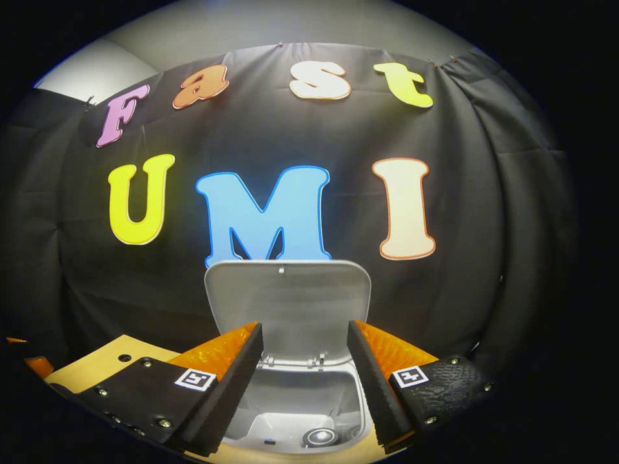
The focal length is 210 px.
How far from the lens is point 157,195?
463 millimetres

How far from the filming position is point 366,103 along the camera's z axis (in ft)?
1.597

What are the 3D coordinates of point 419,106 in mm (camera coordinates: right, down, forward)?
(364, -475, 489)

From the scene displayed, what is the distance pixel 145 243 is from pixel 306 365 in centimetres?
56.9

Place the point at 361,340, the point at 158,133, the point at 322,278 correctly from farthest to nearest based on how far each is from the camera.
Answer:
the point at 158,133
the point at 322,278
the point at 361,340

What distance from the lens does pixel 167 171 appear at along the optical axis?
18.43 inches

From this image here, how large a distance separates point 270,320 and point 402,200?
45.3 centimetres

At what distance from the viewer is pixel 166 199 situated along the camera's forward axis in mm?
474

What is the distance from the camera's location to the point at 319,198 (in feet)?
1.626

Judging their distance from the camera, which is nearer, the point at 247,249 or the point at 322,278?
the point at 322,278

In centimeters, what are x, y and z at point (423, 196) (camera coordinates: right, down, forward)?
(31.5, -11.4, 49.9)

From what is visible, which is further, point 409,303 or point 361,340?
point 409,303

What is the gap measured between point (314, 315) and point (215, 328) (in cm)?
43.9

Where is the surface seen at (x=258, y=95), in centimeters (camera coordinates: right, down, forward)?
(-15.0, -46.4, 47.4)

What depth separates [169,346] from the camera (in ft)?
1.610

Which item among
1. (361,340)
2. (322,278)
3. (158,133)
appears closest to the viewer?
(361,340)

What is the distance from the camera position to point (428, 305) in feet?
1.681

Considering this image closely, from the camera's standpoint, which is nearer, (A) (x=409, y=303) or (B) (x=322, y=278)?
(B) (x=322, y=278)

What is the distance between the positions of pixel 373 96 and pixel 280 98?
28.4 centimetres

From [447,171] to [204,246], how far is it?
29.14 inches

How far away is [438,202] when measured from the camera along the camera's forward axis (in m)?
0.500

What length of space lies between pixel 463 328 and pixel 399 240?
477mm

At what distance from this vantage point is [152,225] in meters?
0.467
